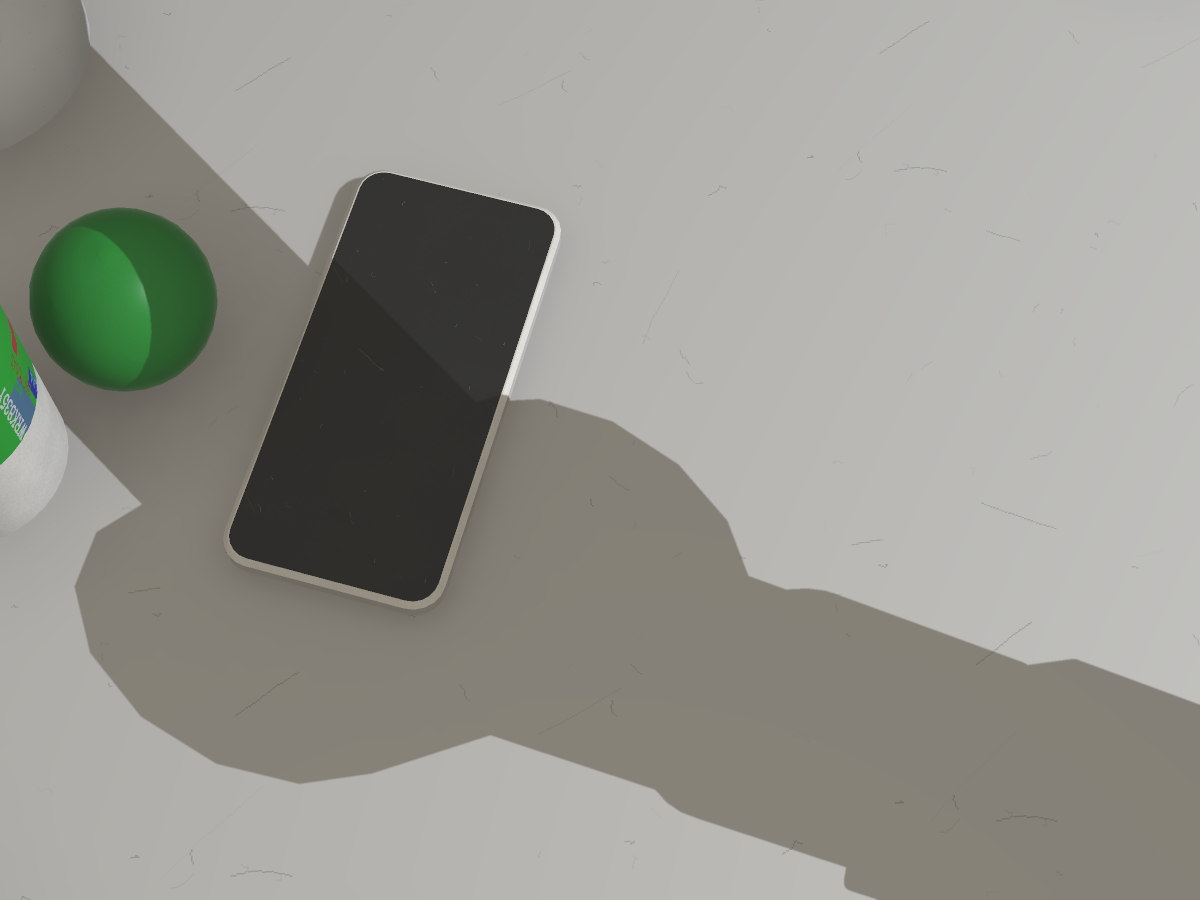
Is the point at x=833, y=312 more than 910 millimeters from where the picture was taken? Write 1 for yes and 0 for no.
0

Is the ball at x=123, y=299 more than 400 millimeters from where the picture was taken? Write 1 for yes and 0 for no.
1

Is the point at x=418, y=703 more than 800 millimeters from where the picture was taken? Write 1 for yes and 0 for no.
0

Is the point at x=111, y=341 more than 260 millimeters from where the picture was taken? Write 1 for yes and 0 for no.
1

